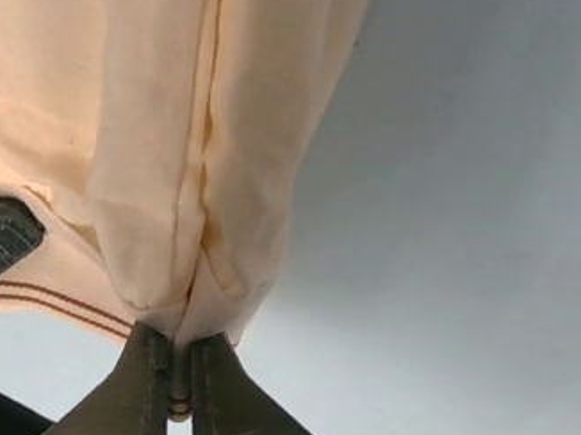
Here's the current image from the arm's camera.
The image puts pixel (237, 120) at a depth of 10 centimeters.
The vector from pixel (98, 196) to pixel (521, 0) has a length of 7 centimeters.
The distance from the camera to pixel (75, 300) comes out to 15 centimeters.
In this image, the depth of pixel (32, 150) is roughly 11 centimeters.
Of pixel (8, 298) and pixel (521, 0), the one nearer the lens is pixel (521, 0).
Seen from the camera, pixel (152, 191) lies at a depth of 10 centimeters.
